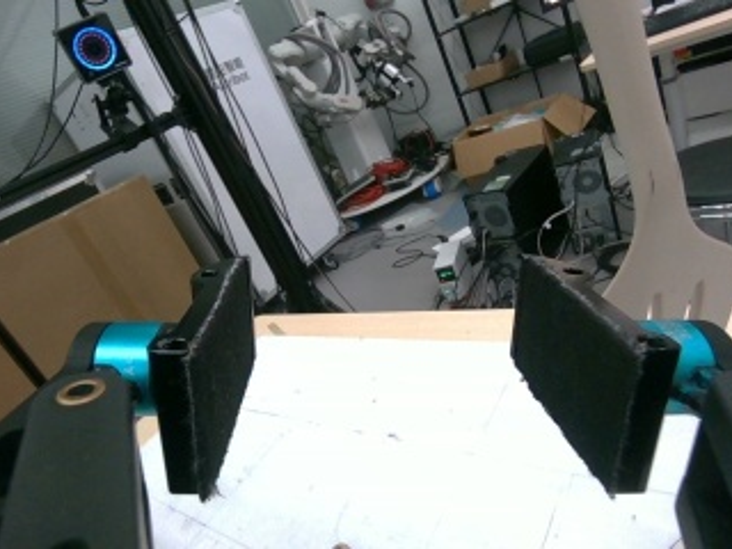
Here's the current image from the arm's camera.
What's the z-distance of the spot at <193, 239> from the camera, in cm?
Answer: About 223.4 cm
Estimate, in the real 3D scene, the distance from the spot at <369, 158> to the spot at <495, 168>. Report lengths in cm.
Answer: About 144.0 cm
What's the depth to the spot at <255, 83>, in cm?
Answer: About 237.4 cm
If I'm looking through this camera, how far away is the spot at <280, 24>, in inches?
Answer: About 124.5 in
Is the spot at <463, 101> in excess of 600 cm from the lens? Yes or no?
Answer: No
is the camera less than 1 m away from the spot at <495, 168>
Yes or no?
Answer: No
